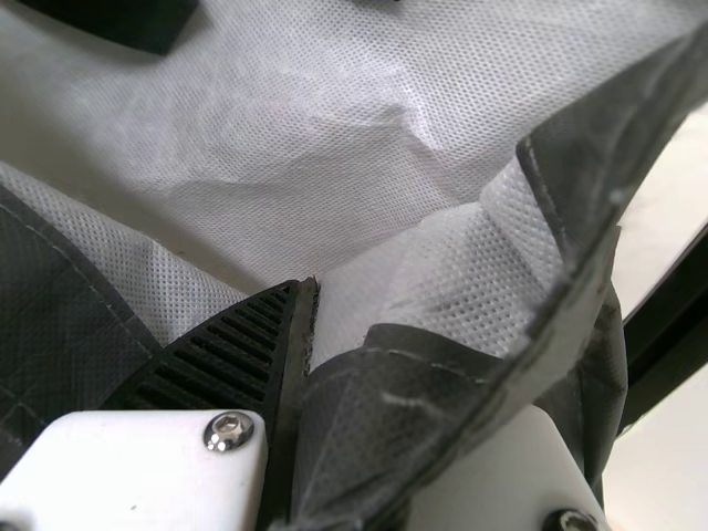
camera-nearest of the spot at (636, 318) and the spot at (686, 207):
the spot at (686, 207)
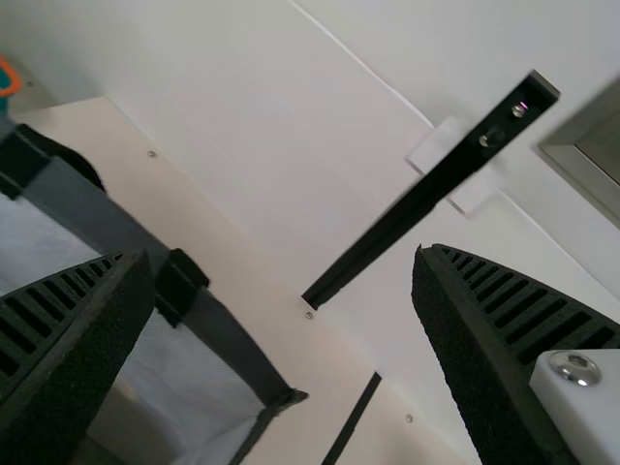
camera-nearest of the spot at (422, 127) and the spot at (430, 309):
the spot at (430, 309)
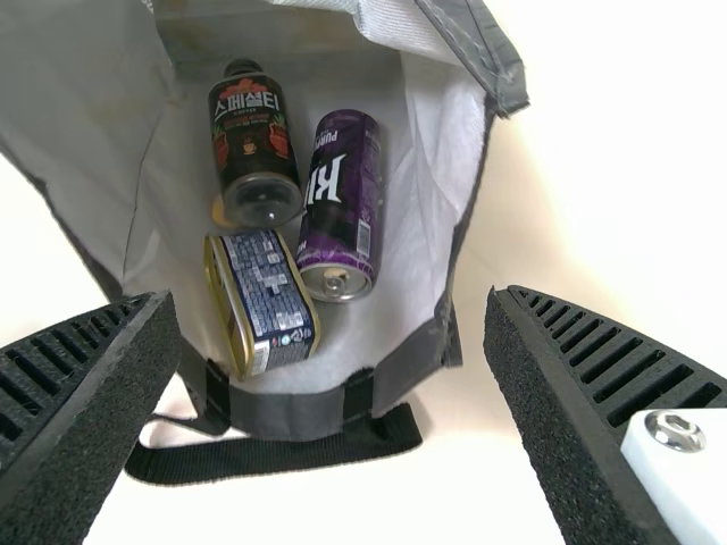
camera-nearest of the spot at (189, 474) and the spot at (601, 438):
the spot at (601, 438)
